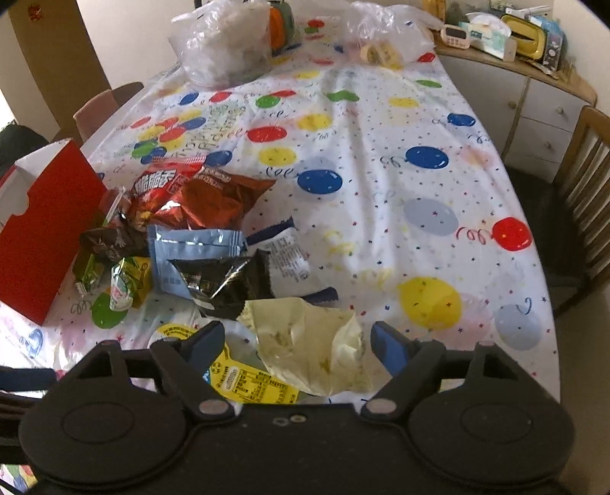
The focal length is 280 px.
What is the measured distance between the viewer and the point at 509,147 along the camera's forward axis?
2.023 ft

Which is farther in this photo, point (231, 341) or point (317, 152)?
point (317, 152)

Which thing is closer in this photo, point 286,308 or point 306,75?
point 286,308

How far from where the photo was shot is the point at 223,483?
1.39 inches

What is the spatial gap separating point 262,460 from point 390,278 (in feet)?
0.575

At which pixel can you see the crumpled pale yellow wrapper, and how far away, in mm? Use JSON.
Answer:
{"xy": [313, 350], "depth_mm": 124}

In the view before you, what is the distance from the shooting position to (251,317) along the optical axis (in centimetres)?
12.5

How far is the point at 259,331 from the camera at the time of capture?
12.4cm

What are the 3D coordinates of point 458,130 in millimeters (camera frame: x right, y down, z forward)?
(204, -166, 297)

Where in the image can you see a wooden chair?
[587,183]

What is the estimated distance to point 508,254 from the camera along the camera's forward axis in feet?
0.634

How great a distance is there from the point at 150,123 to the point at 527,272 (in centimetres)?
58.5

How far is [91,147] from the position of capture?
0.447 metres

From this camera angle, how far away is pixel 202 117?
39.3 cm

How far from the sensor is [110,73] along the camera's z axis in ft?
2.731

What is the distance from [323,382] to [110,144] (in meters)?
0.545

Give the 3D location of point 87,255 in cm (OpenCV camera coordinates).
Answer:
(-21.0, -0.3, 22.5)

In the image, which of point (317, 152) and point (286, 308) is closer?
point (286, 308)

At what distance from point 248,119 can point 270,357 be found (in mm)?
339
